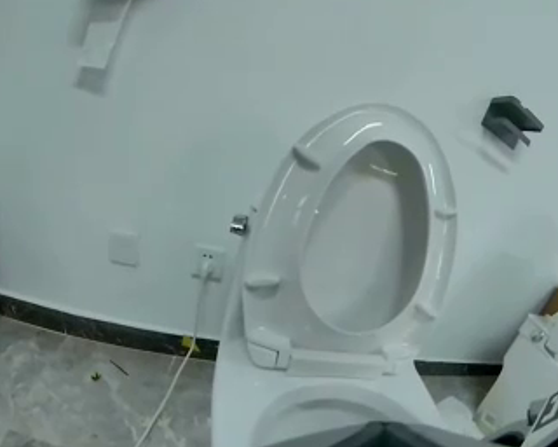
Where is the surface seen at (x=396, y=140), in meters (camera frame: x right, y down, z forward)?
(0.175, -0.140, 0.398)

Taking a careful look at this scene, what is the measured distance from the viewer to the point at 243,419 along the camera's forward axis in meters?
0.298

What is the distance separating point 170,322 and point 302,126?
70.8 cm

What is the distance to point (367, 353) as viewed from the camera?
409 mm

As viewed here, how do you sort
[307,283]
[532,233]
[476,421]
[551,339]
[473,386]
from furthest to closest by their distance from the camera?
[473,386]
[532,233]
[476,421]
[551,339]
[307,283]

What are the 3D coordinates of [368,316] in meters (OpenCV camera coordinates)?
(0.154, 0.166, 0.434)

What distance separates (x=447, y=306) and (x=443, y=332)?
140 mm

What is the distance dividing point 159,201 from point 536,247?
1.388 m

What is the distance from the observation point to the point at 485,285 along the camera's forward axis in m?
0.818

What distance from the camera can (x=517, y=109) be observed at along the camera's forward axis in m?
0.570

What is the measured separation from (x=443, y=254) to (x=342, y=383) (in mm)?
297

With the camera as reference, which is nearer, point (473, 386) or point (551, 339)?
point (551, 339)

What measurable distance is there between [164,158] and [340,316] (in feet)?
1.978

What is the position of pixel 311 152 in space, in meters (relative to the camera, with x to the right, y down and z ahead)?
(0.042, -0.102, 0.392)

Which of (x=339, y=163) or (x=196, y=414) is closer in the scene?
(x=339, y=163)

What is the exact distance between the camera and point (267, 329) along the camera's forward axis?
15.60 inches

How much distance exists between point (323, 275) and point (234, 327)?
177 millimetres

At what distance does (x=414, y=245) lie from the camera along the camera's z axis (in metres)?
0.422

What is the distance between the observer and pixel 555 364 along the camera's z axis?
44.9 centimetres

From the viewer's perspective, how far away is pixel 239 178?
748 millimetres

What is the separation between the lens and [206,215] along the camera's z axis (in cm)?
77.5

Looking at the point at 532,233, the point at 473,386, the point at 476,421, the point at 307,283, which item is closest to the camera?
the point at 307,283

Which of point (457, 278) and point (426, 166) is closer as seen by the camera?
point (426, 166)
